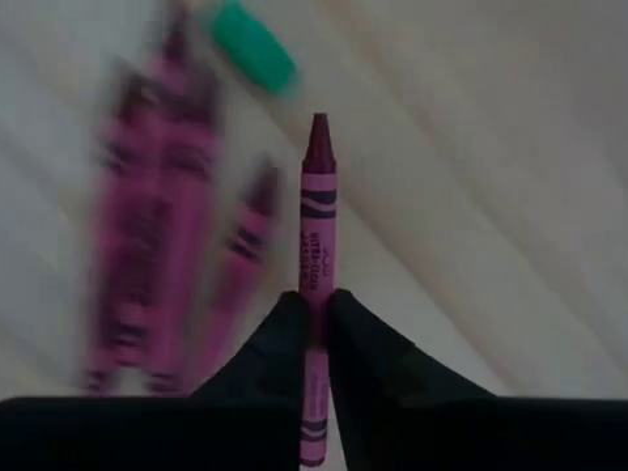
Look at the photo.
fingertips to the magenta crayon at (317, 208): 1.0 inches.
